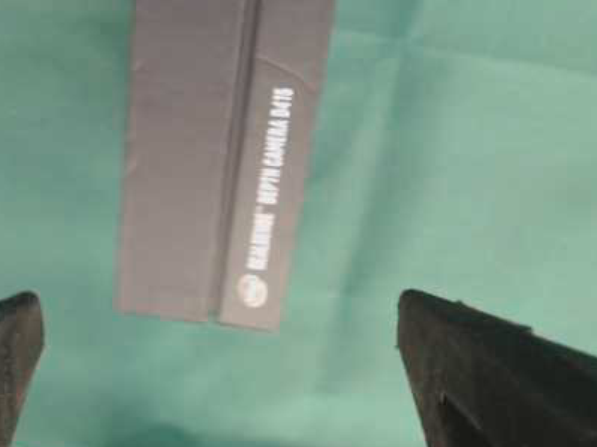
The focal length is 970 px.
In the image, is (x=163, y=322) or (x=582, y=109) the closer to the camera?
(x=582, y=109)

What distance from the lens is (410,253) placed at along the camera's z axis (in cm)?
39.8

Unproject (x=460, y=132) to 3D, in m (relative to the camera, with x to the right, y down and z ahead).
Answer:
(0.061, -0.034, 0.375)

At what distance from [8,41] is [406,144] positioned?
154 millimetres

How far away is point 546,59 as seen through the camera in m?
0.36

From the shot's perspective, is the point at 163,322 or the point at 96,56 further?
the point at 163,322

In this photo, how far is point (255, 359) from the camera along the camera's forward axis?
423 mm

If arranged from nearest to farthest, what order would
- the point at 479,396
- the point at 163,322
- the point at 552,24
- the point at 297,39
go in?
1. the point at 479,396
2. the point at 297,39
3. the point at 552,24
4. the point at 163,322

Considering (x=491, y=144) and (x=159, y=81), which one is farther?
(x=491, y=144)

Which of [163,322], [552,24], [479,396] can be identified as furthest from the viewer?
[163,322]

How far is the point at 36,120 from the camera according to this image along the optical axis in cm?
37.0

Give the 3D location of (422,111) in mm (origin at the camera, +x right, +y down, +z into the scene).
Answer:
(46, -42, 371)

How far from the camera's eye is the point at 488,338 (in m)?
0.12

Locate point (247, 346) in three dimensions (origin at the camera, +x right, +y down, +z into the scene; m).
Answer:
(-0.022, 0.053, 0.420)

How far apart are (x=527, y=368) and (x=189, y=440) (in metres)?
0.35

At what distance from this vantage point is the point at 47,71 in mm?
361

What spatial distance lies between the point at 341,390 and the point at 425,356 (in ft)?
0.95

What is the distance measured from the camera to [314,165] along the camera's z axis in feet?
1.25

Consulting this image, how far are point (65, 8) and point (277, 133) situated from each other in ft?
0.38

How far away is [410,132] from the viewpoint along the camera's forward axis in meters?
0.38

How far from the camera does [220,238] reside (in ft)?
0.98

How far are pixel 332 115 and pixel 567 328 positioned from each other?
5.38 inches

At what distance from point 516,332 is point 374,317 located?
28.6 cm
